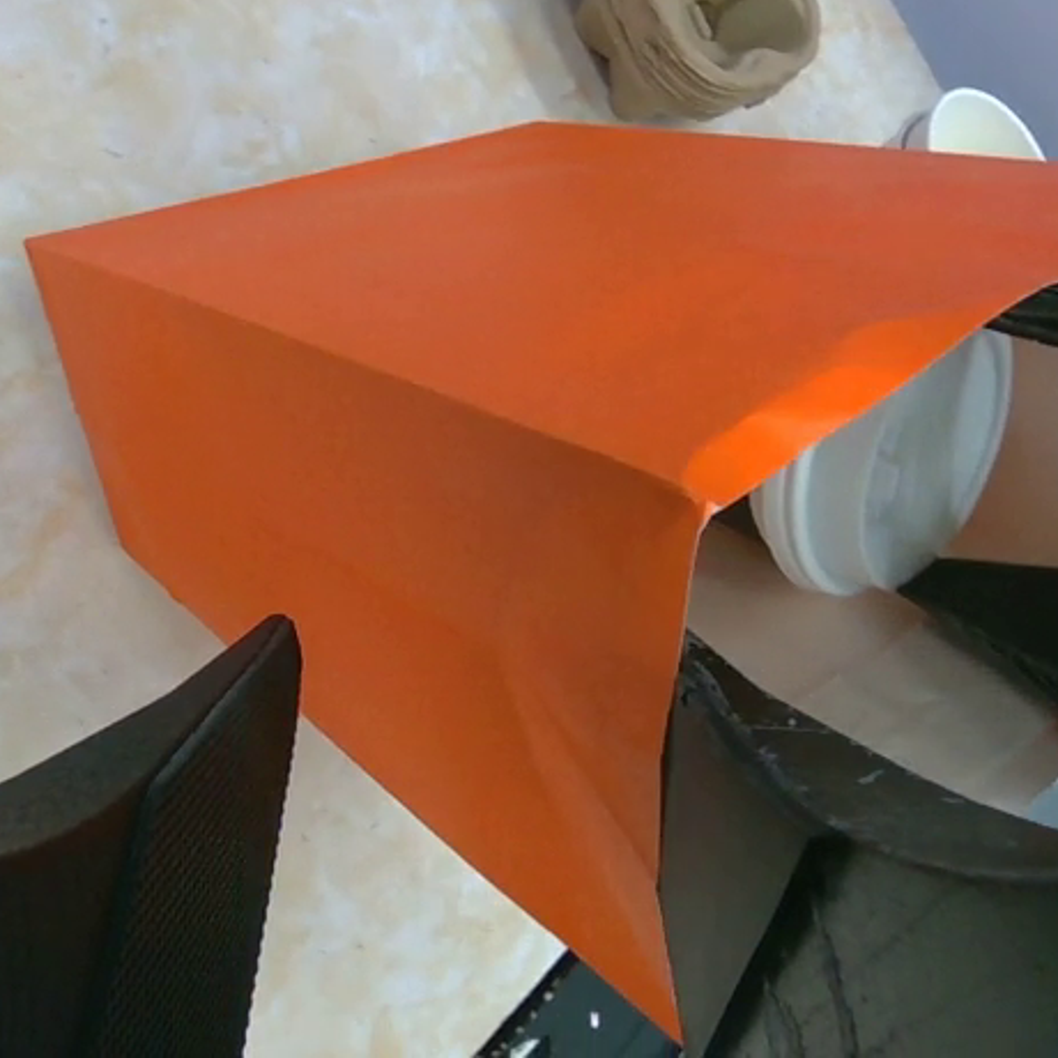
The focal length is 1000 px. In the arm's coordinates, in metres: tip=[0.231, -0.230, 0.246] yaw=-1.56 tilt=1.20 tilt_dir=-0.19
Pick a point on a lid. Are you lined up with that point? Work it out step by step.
Lid: pixel (891, 484)
Going straight down, the gripper lands at: (166, 724)
Offset right in the picture ≈ 0.136 m
Offset up in the picture ≈ 0.052 m
Picture right, in the arm's axes = (cos(yaw), sin(yaw)) = (cos(-1.56), sin(-1.56)) = (0.011, -1.000)
Picture up, in the arm's axes = (-sin(yaw), cos(yaw)) = (1.000, 0.011)
Move = offset right × picture right + offset up × picture up = 0.136 × (0.011, -1.000) + 0.052 × (1.000, 0.011) = (0.053, -0.135) m
Target = tip + move = (0.231, -0.230) + (0.053, -0.135) = (0.284, -0.365) m
Distance to move = √(0.053² + (-0.135)²) = 0.145 m
Lined up (within 0.02 m)? 0.145 ≥ 0.02, so no
